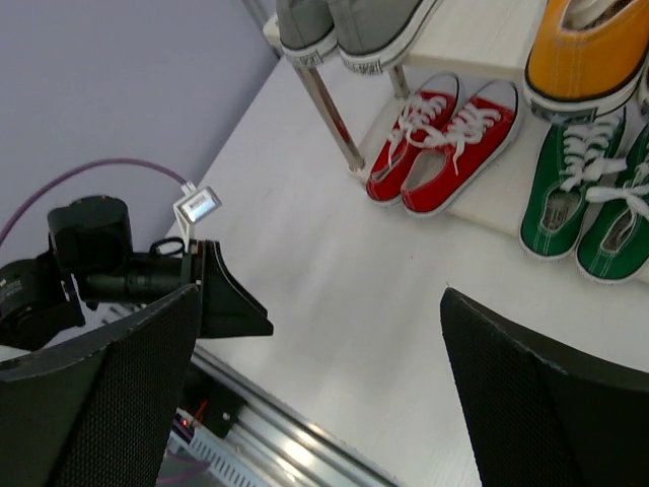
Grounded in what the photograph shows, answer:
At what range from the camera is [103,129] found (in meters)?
0.741

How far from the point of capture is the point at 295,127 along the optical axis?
0.864 meters

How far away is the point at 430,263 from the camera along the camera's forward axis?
2.045 ft

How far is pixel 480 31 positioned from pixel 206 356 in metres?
0.638

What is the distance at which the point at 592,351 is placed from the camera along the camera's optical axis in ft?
1.626

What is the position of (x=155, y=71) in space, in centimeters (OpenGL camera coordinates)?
(-34.0, 34.3, -78.7)

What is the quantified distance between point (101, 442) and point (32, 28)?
0.764 metres

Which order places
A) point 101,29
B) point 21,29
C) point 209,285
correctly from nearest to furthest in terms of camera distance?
point 209,285, point 21,29, point 101,29

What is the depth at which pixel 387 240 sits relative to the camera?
667 mm

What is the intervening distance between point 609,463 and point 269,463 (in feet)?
2.030

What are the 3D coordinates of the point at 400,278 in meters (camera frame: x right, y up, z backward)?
(0.118, -0.056, -0.632)

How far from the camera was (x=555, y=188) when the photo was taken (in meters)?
0.479

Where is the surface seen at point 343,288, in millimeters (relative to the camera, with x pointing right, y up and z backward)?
(29, -76, -662)

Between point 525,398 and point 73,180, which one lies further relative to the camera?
point 73,180

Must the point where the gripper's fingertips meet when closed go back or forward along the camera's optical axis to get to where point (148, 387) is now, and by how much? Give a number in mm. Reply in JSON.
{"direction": "back", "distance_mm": 47}

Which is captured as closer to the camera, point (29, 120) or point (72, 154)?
point (29, 120)

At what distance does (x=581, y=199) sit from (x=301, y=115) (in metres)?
0.591

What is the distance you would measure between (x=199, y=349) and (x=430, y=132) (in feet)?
1.776

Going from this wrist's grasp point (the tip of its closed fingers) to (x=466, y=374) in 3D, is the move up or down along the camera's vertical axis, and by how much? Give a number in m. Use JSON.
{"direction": "down", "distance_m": 0.020}

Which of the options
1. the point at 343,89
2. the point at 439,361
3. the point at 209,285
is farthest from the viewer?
the point at 343,89

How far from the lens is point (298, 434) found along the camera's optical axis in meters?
0.591

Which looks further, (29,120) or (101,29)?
(101,29)

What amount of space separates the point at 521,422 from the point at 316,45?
0.364 m

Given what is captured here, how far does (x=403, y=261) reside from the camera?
64.2cm

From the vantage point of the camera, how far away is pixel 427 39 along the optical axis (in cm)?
35.0

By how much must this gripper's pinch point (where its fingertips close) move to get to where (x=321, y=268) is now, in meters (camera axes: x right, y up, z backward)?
(-0.004, -0.026, -0.544)

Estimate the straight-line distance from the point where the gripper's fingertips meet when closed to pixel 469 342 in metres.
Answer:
0.058
